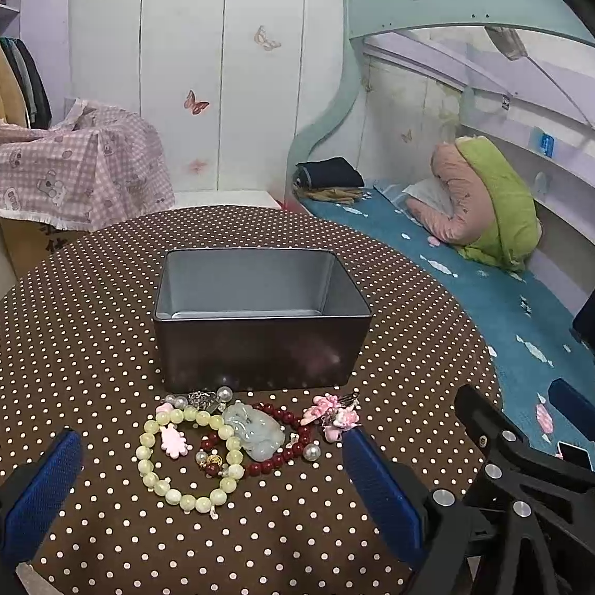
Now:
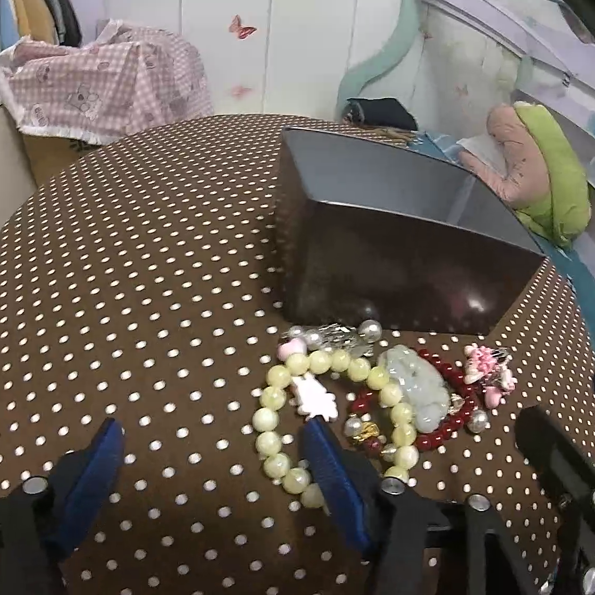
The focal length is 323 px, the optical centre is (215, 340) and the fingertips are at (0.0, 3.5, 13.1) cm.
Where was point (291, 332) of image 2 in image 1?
[166, 399]
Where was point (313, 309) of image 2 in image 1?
[184, 382]
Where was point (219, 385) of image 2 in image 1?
[120, 433]
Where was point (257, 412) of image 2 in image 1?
[137, 448]
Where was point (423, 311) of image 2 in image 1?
[277, 375]
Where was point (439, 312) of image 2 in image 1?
[295, 373]
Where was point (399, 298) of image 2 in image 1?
[256, 368]
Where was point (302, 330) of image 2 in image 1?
[173, 397]
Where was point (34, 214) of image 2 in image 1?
[10, 312]
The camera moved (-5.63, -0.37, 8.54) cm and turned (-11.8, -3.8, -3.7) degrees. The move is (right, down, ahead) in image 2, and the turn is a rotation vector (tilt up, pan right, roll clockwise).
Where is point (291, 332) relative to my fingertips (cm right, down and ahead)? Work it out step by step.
Match in image 1: (166, 399)
Lens distortion: small
Corrected for the turn = (166, 399) rotated by (11.8, 3.8, 3.7) degrees = (187, 329)
Parallax in x = 187 - 291 = -104 px
Pixels from centre = 187 - 215 = -28 px
Depth = (focal length * move right - pixels from centre * move ahead) / parallax = (323 * (-5.63) - (-28) * 8.54) / (-104) = (-1818.49 - (-239.12)) / (-104) = -1579.37 / (-104) = 15.2 cm
Right of the camera = (x - centre x) * depth / focal length = (291 - 215) * 15.2 / 323 = 3.6 cm
Down from the camera = (y - centre y) * depth / focal length = (332 - 340) * 15.2 / 323 = -0.4 cm
Offset = (right, down, depth) - fingertips = (3.6, -0.4, 15.2) - (0.0, 3.5, 13.1) = (3.6, -3.9, 2.1) cm
Between the fingers? no
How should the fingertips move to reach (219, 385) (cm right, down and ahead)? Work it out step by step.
Match in image 1: (120, 433)
Lens distortion: too large to triangulate
Estimated depth ~ 14.0 cm
Right of the camera = (x - centre x) * depth / focal length = (219 - 215) * 14.0 / 323 = 0.2 cm
Down from the camera = (y - centre y) * depth / focal length = (385 - 340) * 14.0 / 323 = 2.0 cm
Offset = (right, down, depth) - fingertips = (0.2, 2.0, 14.0) - (0.0, 3.5, 13.1) = (0.2, -1.5, 0.9) cm
Between the fingers? maybe
